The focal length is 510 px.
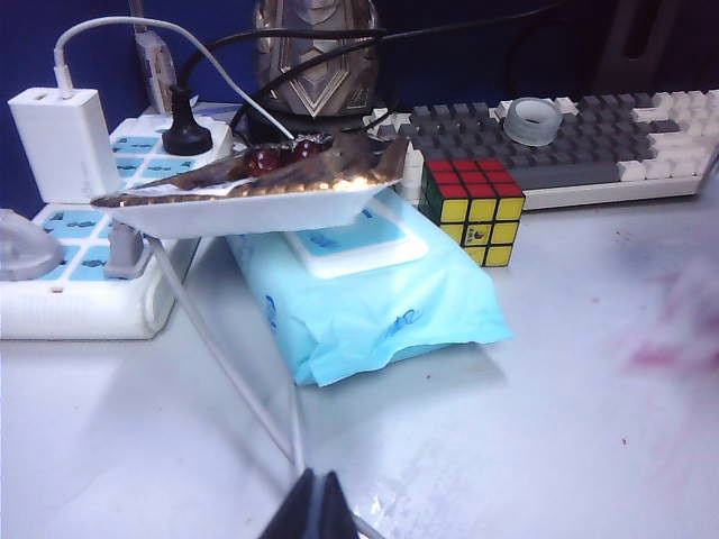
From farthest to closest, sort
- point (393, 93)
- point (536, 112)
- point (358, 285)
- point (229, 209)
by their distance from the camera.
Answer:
point (393, 93) → point (536, 112) → point (358, 285) → point (229, 209)

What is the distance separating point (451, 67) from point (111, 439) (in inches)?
19.87

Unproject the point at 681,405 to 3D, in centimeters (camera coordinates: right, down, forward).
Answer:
(16.1, 7.0, 26.4)

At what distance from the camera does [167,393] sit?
260mm

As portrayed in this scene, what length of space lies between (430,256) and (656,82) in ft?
1.488

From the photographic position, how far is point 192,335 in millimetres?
293

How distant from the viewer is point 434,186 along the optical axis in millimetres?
348

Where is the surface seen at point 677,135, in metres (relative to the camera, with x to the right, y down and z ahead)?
(0.262, -0.115, 0.434)

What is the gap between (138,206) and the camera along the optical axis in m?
0.212

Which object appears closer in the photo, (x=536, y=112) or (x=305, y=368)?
(x=305, y=368)

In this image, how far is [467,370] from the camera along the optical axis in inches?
10.95

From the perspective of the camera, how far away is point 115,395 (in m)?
0.258

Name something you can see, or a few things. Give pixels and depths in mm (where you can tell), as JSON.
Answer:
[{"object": "pale blue soft packet", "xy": [382, 304], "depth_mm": 248}, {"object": "white cable", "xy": [226, 372]}, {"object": "white power strip", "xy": [67, 282], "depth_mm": 281}, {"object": "puzzle cube", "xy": [474, 209], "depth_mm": 329}, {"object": "shallow dish", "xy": [271, 191], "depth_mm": 209}]

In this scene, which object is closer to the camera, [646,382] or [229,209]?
[229,209]

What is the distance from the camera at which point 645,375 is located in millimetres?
279

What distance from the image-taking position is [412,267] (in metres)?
0.269

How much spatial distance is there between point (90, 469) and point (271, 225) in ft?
0.440

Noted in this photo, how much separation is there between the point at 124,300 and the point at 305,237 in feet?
0.335
